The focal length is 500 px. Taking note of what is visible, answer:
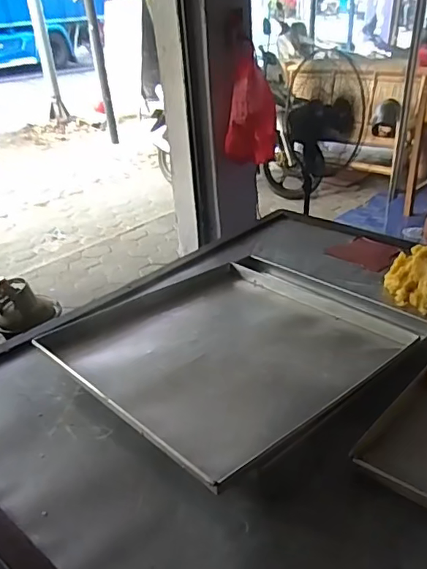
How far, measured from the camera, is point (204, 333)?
3.228ft

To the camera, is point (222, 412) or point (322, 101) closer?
point (222, 412)

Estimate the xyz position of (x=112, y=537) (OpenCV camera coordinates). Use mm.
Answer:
(-130, 321, 594)

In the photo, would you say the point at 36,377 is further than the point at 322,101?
No

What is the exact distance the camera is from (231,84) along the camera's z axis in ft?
6.904

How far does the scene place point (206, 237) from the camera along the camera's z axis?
7.533 feet

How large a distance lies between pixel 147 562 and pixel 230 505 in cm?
12.4

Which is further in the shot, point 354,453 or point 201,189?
point 201,189

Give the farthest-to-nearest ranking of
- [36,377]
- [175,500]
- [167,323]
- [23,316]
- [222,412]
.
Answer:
[23,316], [167,323], [36,377], [222,412], [175,500]

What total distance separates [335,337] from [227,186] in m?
1.395

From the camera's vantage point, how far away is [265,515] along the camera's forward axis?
59.6 cm

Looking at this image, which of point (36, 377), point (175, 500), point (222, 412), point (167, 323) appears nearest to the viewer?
point (175, 500)

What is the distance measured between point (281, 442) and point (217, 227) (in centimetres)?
166.2

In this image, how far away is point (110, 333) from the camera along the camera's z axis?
0.972 metres

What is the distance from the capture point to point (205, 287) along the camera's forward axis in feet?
3.744

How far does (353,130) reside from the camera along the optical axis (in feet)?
7.127

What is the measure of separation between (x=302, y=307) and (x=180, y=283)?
0.286 metres

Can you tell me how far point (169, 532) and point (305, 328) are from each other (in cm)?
50.9

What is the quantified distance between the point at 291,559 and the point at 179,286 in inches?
27.68

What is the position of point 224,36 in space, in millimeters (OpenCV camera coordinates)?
(47, -887, 2038)

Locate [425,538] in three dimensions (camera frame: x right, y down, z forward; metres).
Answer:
(0.264, 0.314, 0.563)

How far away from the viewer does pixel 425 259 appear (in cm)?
107.0

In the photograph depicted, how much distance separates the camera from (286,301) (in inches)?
42.68
